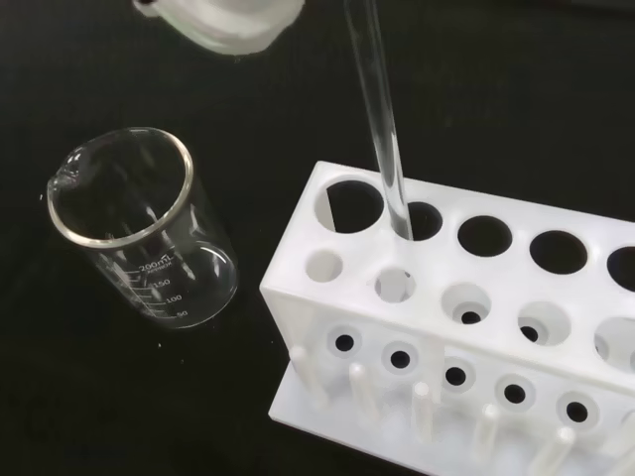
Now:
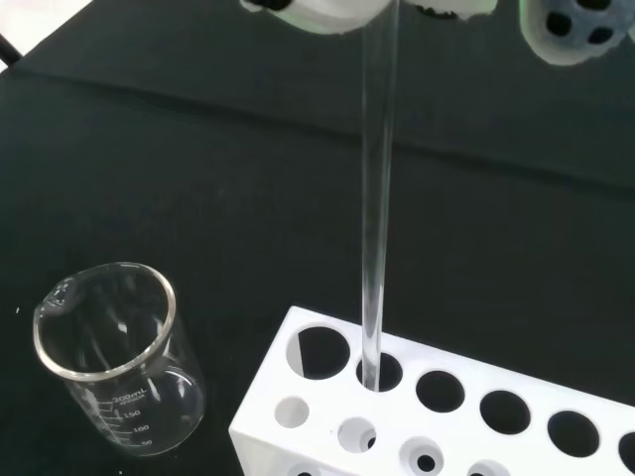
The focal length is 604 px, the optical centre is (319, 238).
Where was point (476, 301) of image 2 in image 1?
[522, 154]
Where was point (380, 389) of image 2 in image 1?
[416, 237]
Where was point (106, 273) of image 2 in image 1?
[118, 140]
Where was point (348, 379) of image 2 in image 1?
[382, 230]
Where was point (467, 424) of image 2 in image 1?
[516, 267]
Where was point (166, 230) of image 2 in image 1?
[183, 106]
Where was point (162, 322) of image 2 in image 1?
[180, 190]
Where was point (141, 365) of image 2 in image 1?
[162, 230]
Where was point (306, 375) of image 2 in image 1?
[337, 230]
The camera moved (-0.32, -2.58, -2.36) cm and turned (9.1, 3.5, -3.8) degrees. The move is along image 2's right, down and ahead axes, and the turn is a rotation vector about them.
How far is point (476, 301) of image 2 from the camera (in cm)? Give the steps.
Match in image 1: (522, 154)
Lens distortion: small
With the camera's turn undone = (522, 154) rotated by (-9.1, -3.5, 3.8) degrees = (482, 263)
Shift in y = 263 - 301 = -38 px
Pixels from centre = 263 - 238 = 25 px
Depth = (focal length * move down - pixels from centre * move ahead) / shift = (604 * (-2.58) - 25 * (-2.36)) / (-38) = (-1558.32 - (-59)) / (-38) = -1499.32 / (-38) = 39.5 cm
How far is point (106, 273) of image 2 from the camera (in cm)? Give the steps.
Match in image 1: (118, 140)
Lens distortion: small
With the camera's turn undone = (118, 140) rotated by (-9.1, -3.5, 3.8) degrees = (83, 221)
Shift in y = 221 - 273 = -52 px
Pixels from centre = 221 - 238 = -17 px
Depth = (focal length * move down - pixels from centre * move ahead) / shift = (604 * (-2.58) - (-17) * (-2.36)) / (-52) = (-1558.32 - 40.12) / (-52) = -1598.44 / (-52) = 30.7 cm
